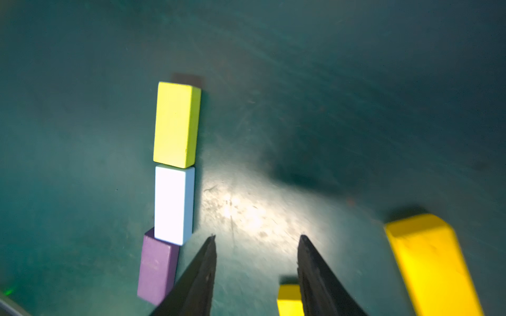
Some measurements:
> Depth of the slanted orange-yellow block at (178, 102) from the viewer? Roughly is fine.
5 inches
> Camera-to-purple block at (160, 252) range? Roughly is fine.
6 inches
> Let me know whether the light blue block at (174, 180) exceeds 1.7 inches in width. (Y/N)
N
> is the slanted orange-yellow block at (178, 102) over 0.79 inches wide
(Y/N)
Y
